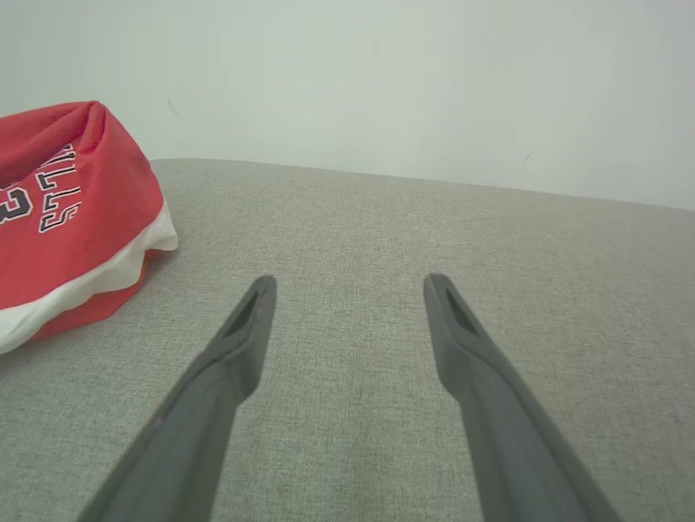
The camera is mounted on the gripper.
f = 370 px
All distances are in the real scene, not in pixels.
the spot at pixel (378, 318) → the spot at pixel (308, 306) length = 0.045 meters
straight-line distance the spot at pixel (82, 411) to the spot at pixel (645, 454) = 0.282 meters
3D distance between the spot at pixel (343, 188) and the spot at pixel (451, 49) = 0.300 meters
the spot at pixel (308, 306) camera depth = 0.234 meters
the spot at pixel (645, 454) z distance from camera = 0.174 meters
